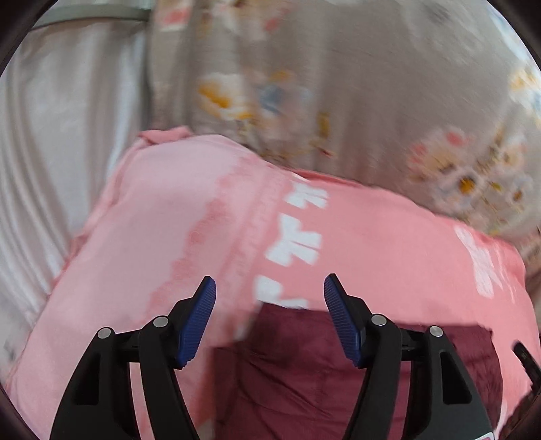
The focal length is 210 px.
Operator: please estimate depth for the folded garment seen at [304, 366]
Measure in inches. Digits only.
Robot: 8.3
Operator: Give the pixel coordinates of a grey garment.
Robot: Grey garment not found.
Operator: Check which of point [157, 77] and point [189, 352] is farther from the camera.
Robot: point [157, 77]
